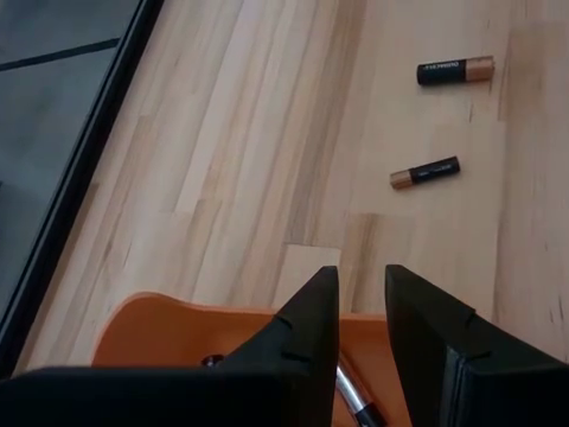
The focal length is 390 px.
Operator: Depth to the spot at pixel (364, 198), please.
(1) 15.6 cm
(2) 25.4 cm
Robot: 2
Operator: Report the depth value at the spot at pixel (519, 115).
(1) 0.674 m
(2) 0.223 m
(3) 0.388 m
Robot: 2
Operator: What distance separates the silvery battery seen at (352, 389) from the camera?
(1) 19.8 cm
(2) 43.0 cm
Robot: 1
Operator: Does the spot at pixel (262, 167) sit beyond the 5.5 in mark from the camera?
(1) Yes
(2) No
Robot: 1
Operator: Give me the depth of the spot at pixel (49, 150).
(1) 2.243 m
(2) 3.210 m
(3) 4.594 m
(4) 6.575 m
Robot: 1
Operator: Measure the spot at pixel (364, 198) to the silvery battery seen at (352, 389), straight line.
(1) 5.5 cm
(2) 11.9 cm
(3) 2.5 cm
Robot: 2
